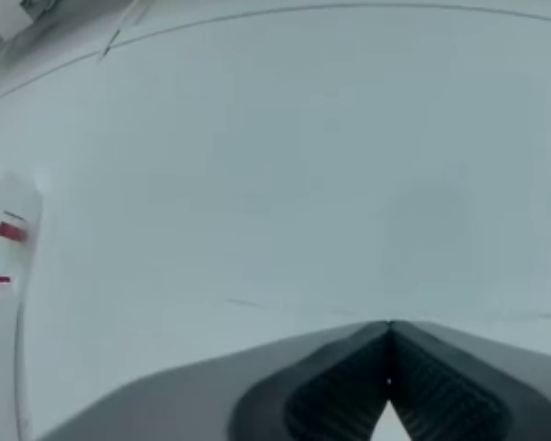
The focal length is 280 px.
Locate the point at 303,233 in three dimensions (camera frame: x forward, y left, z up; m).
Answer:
(0.654, -0.062, -0.030)

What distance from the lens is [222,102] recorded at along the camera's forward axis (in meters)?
0.869

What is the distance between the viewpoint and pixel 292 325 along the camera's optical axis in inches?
23.96

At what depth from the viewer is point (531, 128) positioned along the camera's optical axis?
490 millimetres

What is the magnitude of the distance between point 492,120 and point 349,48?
50.1 centimetres

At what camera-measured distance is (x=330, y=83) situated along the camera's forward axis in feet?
2.447

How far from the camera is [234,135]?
0.809m

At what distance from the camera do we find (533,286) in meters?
0.420

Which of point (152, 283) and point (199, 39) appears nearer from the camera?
point (152, 283)

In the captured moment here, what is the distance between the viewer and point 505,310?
0.437 meters

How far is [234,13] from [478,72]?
966mm

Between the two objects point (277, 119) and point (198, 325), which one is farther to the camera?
point (277, 119)

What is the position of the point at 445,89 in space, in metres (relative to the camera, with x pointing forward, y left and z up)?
(0.612, -0.445, 0.366)

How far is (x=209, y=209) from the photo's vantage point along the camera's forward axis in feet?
2.522

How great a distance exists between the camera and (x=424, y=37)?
26.71 inches

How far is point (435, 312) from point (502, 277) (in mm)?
168

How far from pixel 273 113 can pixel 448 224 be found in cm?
56.4

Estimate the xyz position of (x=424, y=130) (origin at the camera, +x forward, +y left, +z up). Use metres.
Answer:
(0.606, -0.365, 0.230)

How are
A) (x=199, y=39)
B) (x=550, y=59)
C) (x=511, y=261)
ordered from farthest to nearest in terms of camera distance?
(x=199, y=39) → (x=550, y=59) → (x=511, y=261)

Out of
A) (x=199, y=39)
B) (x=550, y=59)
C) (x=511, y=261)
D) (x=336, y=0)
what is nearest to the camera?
(x=511, y=261)

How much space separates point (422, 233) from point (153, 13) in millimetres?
1640

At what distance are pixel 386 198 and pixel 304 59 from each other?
1.744ft

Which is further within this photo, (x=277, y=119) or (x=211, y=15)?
(x=211, y=15)
